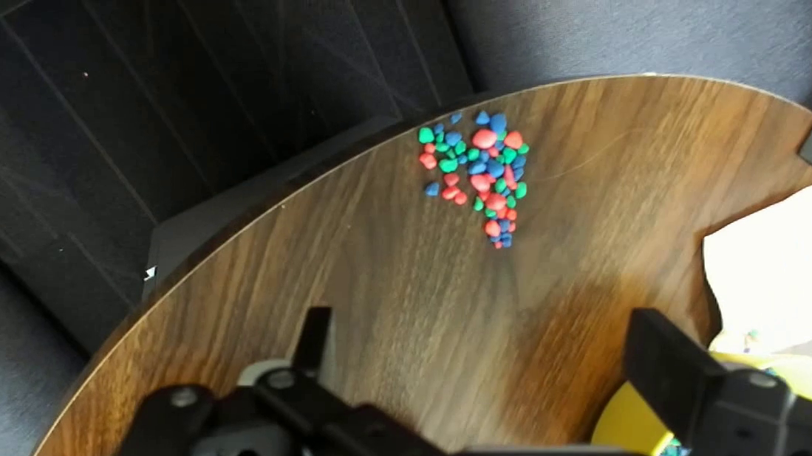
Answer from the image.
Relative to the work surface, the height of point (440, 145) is 0.0 cm.
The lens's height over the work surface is 23.8 cm.
